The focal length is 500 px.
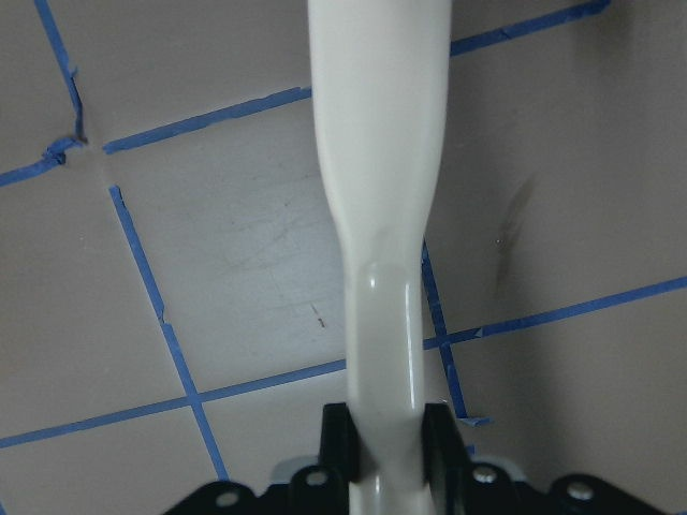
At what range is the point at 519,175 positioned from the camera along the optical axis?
412 millimetres

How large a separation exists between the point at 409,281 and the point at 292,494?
6.6 centimetres

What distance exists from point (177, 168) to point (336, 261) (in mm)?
154

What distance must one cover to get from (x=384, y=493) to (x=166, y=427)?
390 mm

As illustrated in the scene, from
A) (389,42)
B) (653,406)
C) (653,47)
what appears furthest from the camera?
(653,406)

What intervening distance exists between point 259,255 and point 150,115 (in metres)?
0.14

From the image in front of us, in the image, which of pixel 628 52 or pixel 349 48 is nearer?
pixel 349 48

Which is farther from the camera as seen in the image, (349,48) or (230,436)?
(230,436)

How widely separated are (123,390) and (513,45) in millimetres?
454

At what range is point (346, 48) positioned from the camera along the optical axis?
0.14 metres

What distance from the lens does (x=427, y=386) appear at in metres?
0.46

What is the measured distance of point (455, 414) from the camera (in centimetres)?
46.8

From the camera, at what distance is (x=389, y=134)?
0.14 metres

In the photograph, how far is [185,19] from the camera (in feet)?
1.27

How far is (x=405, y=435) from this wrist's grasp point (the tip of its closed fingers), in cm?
1.7

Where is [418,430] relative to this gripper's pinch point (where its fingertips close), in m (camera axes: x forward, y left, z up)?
(-0.013, -0.009, 0.007)

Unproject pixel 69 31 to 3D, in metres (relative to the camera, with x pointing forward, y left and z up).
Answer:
(0.392, 0.219, 0.180)

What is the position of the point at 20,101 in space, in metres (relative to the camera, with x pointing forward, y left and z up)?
(0.406, 0.266, 0.129)

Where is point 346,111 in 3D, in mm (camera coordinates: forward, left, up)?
(141, 0, 42)

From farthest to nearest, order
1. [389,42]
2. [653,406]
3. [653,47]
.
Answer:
[653,406], [653,47], [389,42]

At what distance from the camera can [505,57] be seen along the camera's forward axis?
1.279ft

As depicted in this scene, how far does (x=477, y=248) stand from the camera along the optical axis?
428mm

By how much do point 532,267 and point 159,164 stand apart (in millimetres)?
330

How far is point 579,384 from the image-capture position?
45.7 centimetres

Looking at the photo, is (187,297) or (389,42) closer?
(389,42)

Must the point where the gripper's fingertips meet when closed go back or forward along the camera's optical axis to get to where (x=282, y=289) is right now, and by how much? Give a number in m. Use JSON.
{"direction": "forward", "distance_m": 0.281}

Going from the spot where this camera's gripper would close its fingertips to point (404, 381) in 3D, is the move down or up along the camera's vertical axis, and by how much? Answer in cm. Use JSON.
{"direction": "up", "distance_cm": 2.2}
